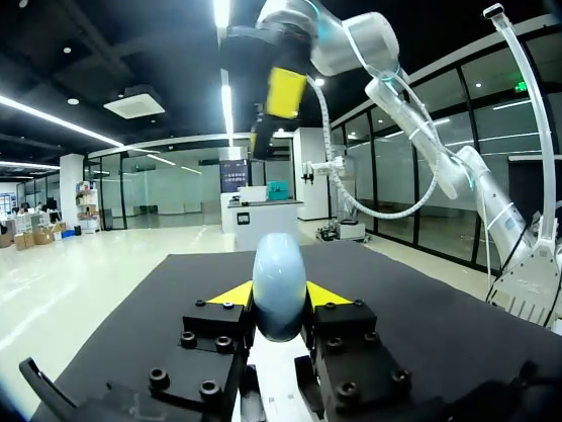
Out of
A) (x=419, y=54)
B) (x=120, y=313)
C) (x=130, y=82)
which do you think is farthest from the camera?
(x=130, y=82)

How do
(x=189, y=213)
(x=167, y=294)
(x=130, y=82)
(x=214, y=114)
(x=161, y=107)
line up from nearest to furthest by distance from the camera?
(x=167, y=294) → (x=130, y=82) → (x=161, y=107) → (x=214, y=114) → (x=189, y=213)

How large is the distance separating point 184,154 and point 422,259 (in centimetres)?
537.6

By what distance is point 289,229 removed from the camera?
2695 mm

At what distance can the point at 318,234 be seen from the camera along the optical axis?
3463 mm

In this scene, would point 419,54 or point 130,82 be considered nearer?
point 419,54

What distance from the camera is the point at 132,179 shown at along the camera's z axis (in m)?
4.57

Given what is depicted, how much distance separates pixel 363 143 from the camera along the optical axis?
3.68 m

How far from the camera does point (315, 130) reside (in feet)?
15.79

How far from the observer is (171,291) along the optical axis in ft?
1.34

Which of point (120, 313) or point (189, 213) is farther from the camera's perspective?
point (189, 213)

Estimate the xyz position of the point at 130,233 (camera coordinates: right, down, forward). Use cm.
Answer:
(-356.6, 55.7, 413.5)

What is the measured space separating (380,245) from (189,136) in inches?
197.04

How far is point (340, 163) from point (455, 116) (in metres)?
1.85

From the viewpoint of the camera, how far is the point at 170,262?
605 mm

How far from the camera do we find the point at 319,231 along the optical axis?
11.253 ft

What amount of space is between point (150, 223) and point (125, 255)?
2265 millimetres

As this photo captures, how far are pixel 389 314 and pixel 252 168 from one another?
479.3cm

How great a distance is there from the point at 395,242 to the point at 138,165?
5976 mm

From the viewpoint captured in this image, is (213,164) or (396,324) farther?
(213,164)

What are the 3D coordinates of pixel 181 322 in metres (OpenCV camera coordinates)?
(-0.168, 0.189, 0.296)

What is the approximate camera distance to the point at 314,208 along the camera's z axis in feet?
16.06

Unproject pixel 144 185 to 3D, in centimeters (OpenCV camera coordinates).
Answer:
(-352.9, -61.9, 464.4)
